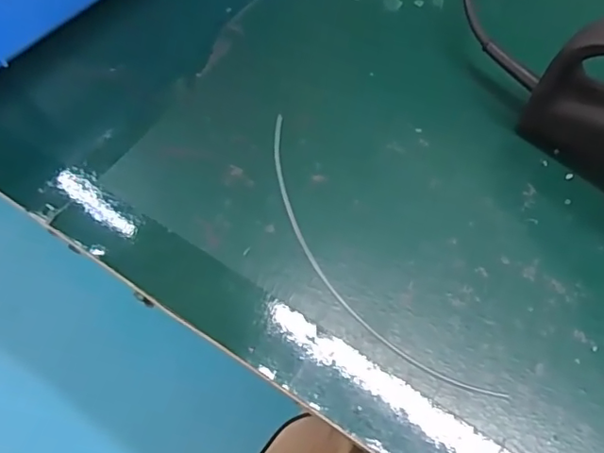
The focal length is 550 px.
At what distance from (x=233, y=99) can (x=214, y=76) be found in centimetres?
2.3

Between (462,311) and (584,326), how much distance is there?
0.228 ft

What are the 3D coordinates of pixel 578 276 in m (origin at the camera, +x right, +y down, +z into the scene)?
(0.163, 0.029, 0.316)

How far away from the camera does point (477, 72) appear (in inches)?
14.84

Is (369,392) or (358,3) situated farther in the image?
(358,3)

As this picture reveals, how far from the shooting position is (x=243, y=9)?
1.321ft

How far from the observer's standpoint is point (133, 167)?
1.154 ft

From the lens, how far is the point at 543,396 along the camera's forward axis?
28.9 centimetres

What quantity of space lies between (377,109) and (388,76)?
0.028 meters

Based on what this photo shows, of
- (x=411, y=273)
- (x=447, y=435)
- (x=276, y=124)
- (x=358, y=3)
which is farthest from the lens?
(x=358, y=3)

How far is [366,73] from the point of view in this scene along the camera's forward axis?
0.379 m

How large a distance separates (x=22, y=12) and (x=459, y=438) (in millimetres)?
355

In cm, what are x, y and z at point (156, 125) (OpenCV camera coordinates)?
(-9.4, -6.6, 36.5)

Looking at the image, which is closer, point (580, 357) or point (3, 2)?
point (580, 357)

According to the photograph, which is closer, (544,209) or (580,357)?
(580,357)

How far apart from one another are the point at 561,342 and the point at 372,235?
0.122 meters

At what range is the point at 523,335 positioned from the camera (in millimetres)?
303

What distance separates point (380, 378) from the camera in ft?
0.967

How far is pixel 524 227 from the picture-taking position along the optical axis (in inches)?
12.95

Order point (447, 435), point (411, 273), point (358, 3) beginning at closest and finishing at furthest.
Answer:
1. point (447, 435)
2. point (411, 273)
3. point (358, 3)

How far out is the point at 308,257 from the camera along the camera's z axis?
1.058ft

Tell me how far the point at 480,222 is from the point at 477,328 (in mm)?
67

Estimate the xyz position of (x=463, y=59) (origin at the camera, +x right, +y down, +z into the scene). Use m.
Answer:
(0.113, -0.117, 0.381)
